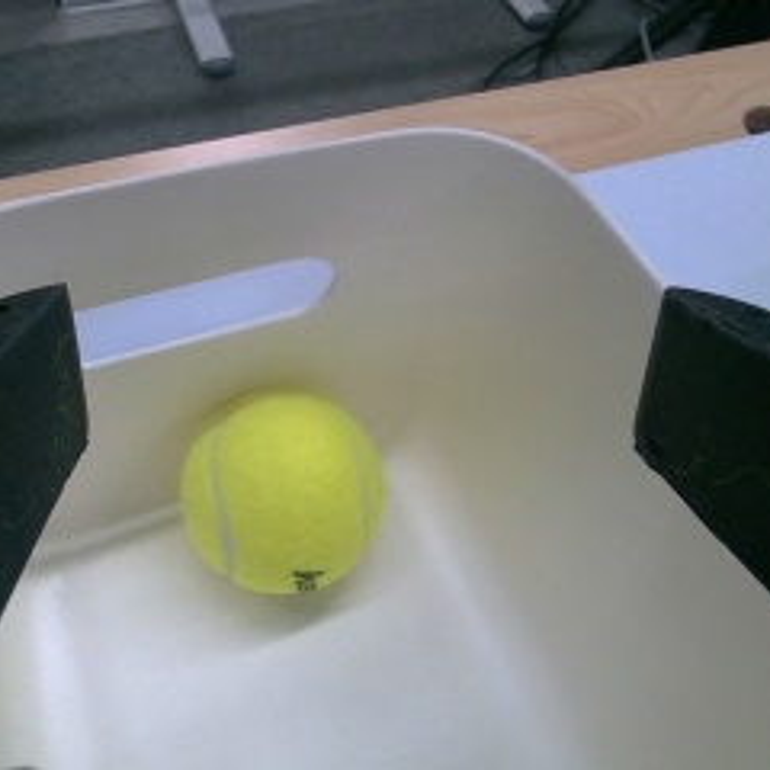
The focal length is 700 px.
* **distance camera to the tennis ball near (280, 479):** 203 mm.
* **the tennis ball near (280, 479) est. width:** 62 mm.
